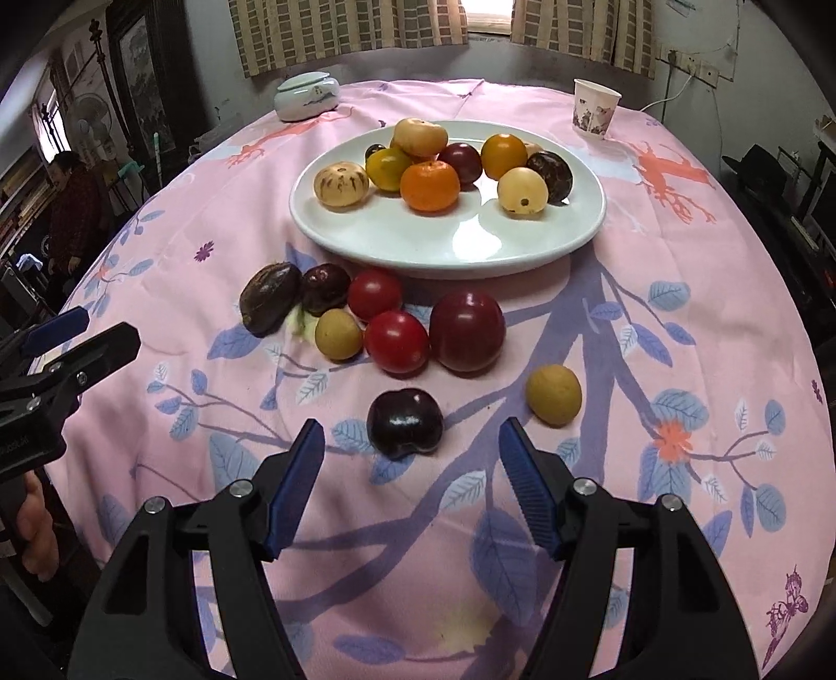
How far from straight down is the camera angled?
34 deg
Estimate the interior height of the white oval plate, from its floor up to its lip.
1 inch
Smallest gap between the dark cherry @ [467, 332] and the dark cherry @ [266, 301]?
3 inches
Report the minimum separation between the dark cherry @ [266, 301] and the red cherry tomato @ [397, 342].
2 inches
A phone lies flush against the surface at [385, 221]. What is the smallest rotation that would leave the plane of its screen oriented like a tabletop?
1 deg
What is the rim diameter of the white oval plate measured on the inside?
10 inches
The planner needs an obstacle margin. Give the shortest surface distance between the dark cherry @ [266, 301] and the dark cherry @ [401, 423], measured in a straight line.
3 inches
